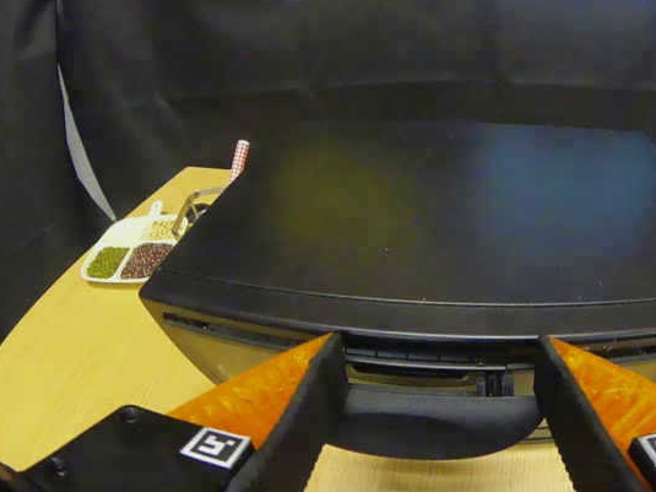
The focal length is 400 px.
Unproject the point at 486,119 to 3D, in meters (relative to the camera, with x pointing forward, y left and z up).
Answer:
(0.520, -0.228, 0.213)

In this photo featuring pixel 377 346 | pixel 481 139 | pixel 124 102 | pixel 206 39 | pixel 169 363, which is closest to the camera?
pixel 377 346

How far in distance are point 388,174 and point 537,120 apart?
40.2cm

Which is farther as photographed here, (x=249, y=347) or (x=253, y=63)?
(x=253, y=63)

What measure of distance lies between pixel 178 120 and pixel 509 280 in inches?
28.34

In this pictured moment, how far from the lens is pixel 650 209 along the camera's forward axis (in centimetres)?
16.5

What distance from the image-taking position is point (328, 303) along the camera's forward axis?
16.4 cm

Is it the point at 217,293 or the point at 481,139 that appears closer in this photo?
the point at 217,293

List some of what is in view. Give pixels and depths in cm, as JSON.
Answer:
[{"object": "toaster oven", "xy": [461, 252], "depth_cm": 17.3}]

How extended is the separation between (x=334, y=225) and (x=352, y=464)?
0.709 ft

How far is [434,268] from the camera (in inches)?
6.62

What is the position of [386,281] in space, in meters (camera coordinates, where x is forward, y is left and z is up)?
(0.168, -0.024, -0.017)

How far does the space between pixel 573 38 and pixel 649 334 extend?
50.3 cm

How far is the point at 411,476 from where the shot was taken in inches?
9.66

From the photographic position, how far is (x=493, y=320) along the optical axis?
0.460ft

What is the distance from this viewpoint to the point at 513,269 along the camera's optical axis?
0.158 m

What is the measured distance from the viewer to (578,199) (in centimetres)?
18.6

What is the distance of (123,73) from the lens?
2.167 feet
